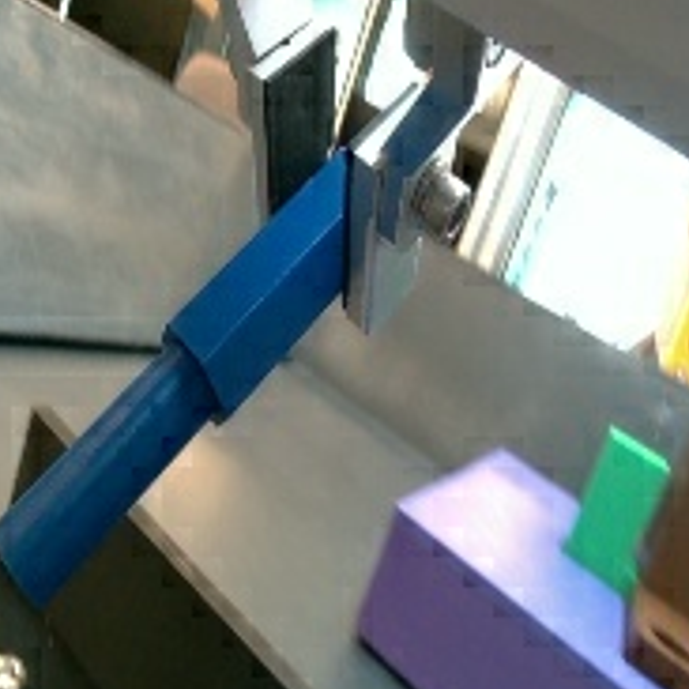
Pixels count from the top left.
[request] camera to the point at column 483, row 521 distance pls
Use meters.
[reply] 0.302 m.
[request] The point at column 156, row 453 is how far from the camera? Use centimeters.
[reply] 12.1 cm.
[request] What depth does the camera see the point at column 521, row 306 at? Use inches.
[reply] 21.8 in.
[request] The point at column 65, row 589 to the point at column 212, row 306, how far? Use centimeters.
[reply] 10.1 cm.
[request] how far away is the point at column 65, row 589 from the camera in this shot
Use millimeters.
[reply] 175 mm.
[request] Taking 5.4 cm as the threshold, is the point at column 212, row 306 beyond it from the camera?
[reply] Yes.
